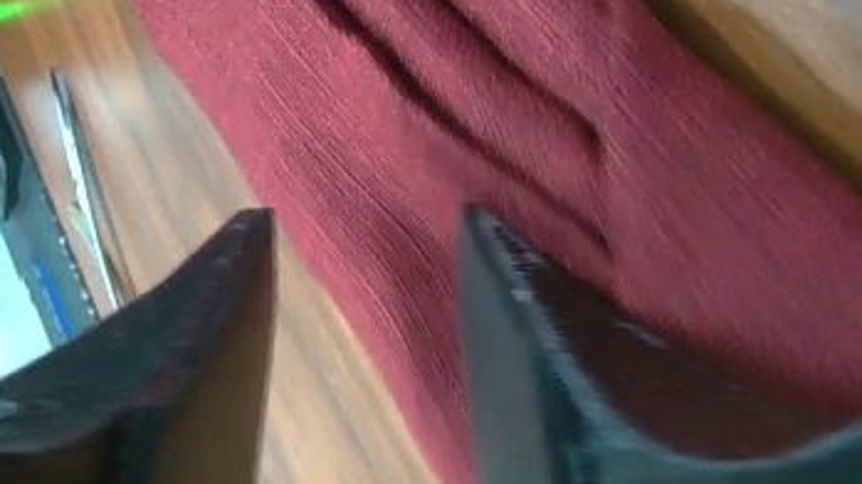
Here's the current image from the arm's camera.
To line the gripper up with the dark red soft cloth napkin at <398, 60>, it needs to move 0.5 centimeters to the right.
Looking through the camera, the dark red soft cloth napkin at <398, 60> is about 15.1 centimeters away.
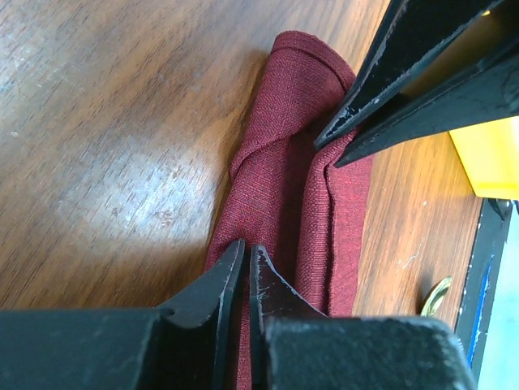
To line the gripper up with the dark red soft cloth napkin at <294, 205>, it needs to move 2.3 centimeters to the right.
Looking through the camera, the dark red soft cloth napkin at <294, 205> is about 15.7 centimeters away.
